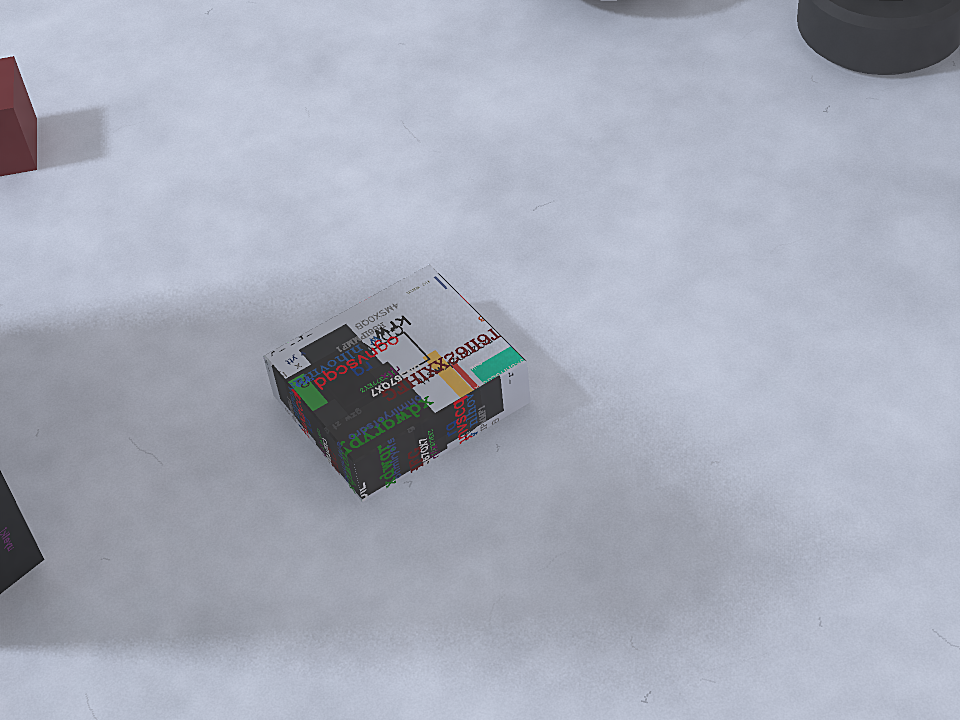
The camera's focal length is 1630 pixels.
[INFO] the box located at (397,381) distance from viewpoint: 667mm
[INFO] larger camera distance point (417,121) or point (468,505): point (417,121)
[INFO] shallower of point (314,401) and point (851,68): point (314,401)
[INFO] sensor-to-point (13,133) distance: 793mm
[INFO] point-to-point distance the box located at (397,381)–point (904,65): 318mm
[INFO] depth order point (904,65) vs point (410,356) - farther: point (904,65)
